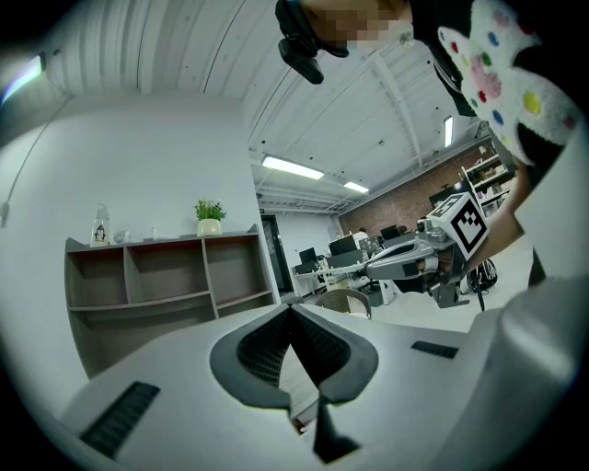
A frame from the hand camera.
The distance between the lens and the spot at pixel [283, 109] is 57 in.
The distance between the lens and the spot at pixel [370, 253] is 91 in.
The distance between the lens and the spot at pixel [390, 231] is 153 in.
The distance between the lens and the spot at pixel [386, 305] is 75 in.
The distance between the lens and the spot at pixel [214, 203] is 22 in.
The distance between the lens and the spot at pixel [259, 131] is 66 in.
